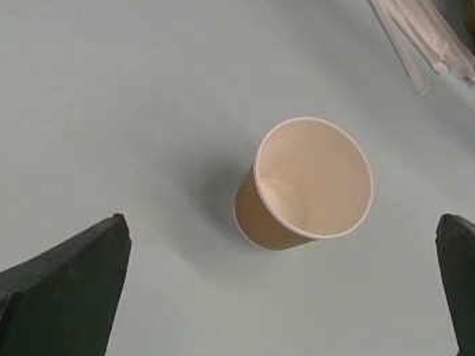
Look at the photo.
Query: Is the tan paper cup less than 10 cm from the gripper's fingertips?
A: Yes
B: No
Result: B
